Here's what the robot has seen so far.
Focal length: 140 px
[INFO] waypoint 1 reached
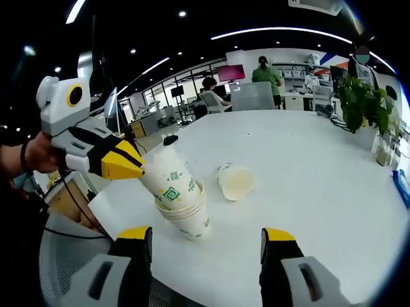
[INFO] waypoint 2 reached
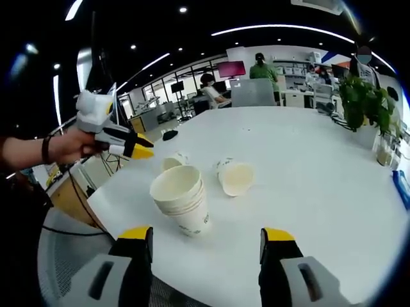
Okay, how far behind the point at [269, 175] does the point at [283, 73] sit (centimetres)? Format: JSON {"estimate_cm": 285.4}
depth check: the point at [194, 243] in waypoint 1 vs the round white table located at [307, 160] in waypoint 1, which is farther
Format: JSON {"estimate": "round white table located at [307, 160] in waypoint 1"}
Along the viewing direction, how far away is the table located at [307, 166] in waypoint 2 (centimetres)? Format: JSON {"estimate_cm": 28.4}
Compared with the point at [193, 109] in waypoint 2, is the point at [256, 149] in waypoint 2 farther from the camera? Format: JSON {"estimate": false}
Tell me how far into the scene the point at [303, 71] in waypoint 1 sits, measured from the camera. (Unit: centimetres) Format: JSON {"estimate_cm": 279.8}
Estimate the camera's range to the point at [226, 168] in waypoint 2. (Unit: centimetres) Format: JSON {"estimate_cm": 25.8}
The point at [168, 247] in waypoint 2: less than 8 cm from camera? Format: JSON {"estimate": false}
